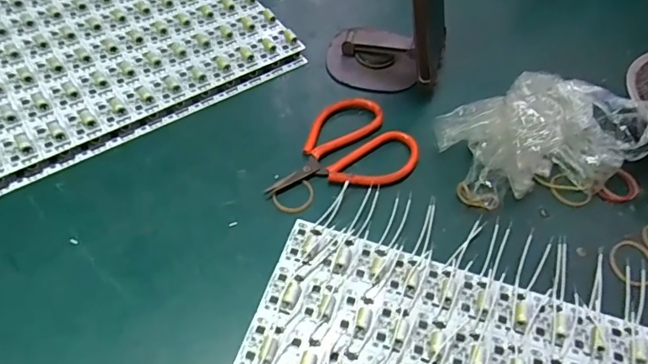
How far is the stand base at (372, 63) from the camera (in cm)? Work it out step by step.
Edge pixels: (326, 56), (418, 71)
Real size ≈ 8.1 cm
Size in the image = √((418 - 326)² + (71 - 56)²) = 93 px
Focal length ≈ 470 px
Depth = focal length · real size / size in the image = 470 · 8.1 / 93 = 40.9 cm
